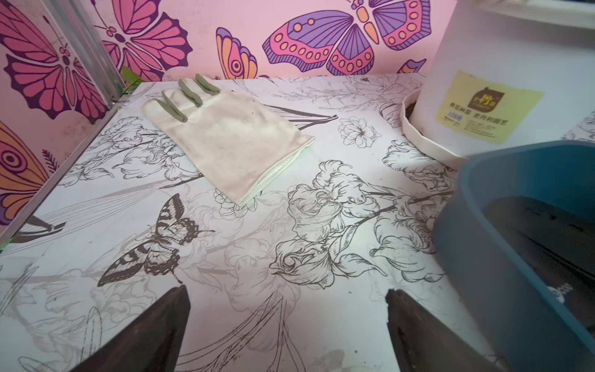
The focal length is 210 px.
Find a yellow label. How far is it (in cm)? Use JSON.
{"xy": [486, 106], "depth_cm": 19.1}
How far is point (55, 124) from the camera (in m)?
0.31
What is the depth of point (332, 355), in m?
0.14
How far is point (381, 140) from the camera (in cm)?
27.6
